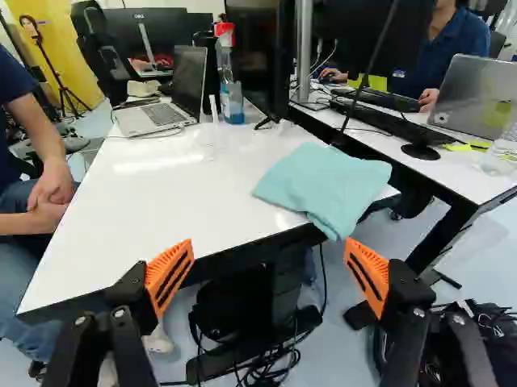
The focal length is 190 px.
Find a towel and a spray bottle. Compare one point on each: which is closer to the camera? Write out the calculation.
Towel: at (323, 185), depth ≈ 38.3 cm
Spray bottle: at (233, 101), depth ≈ 63.1 cm
Depths: 38.3 < 63.1
Closer to the camera: towel
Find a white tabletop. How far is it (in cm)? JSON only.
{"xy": [161, 201], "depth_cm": 36.0}
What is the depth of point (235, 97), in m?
0.627
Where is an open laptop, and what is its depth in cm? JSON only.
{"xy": [166, 112], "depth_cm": 73.0}
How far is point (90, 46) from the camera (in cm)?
119.3
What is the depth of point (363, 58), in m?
0.630
